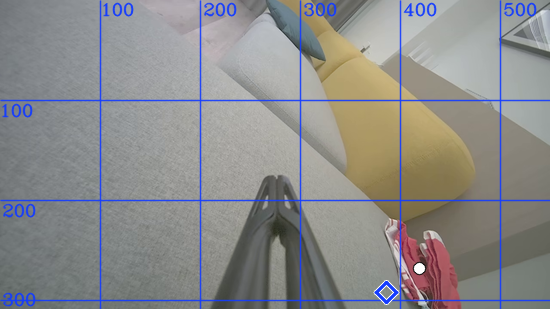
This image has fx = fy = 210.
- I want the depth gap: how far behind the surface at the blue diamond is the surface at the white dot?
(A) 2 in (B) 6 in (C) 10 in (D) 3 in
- (D) 3 in
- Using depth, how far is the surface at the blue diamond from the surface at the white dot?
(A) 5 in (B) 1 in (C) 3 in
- (A) 5 in
